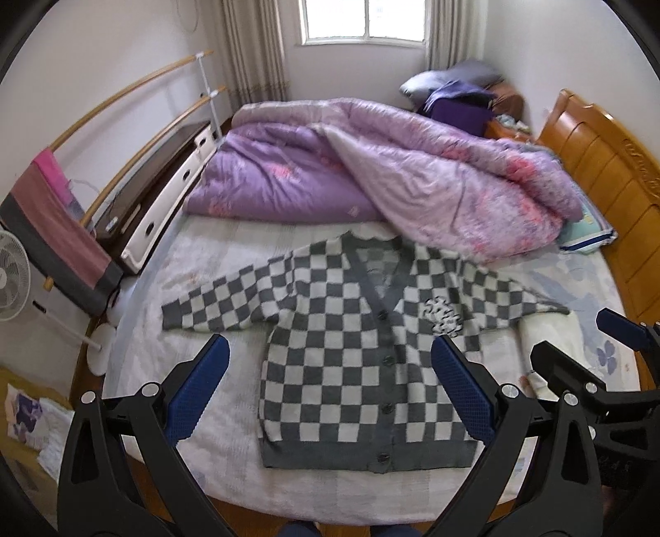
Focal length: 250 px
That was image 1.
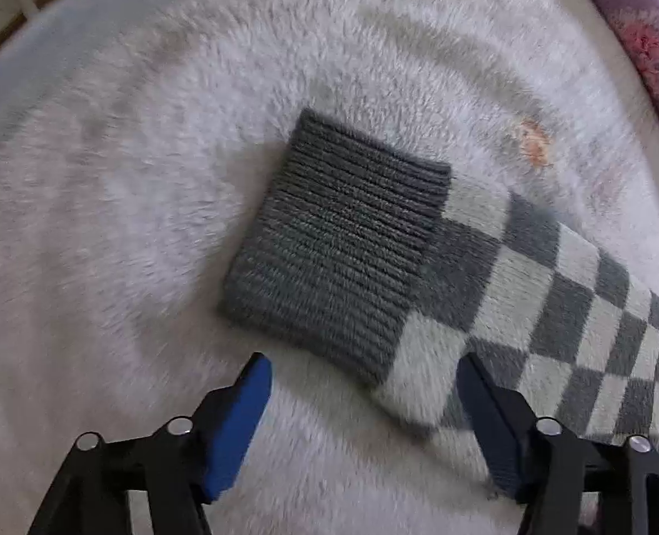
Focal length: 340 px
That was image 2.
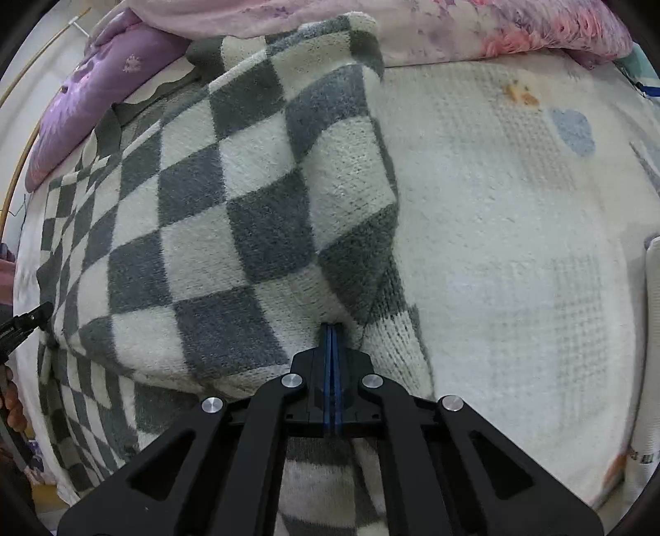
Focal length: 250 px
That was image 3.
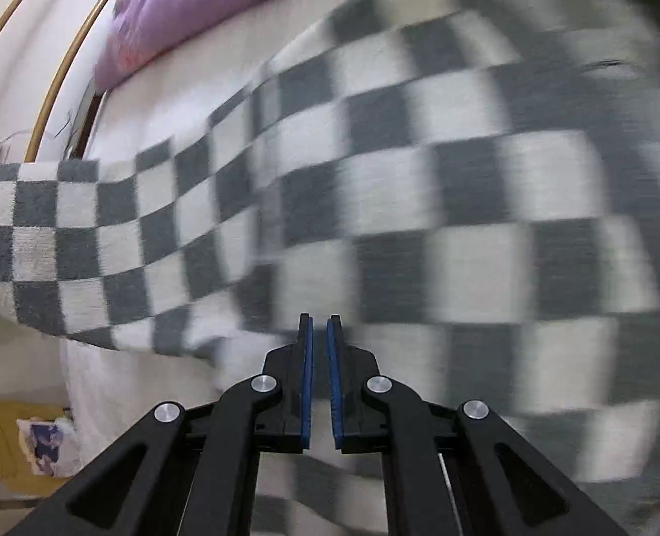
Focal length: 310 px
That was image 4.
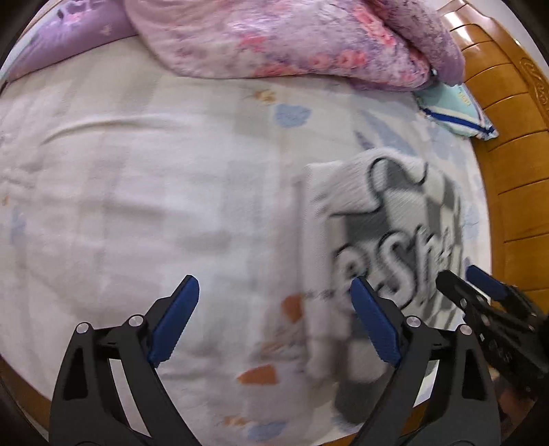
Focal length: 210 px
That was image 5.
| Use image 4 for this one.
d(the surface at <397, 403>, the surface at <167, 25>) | 20.6 inches |
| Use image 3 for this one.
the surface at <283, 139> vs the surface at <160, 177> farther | the surface at <160, 177> |
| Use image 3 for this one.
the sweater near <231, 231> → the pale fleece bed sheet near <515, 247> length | 7.3 inches |
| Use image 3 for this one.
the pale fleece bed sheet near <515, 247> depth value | 5.7 inches |
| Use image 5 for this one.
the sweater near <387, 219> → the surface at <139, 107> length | 16.1 inches |
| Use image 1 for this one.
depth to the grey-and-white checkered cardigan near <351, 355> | 23.6 inches |
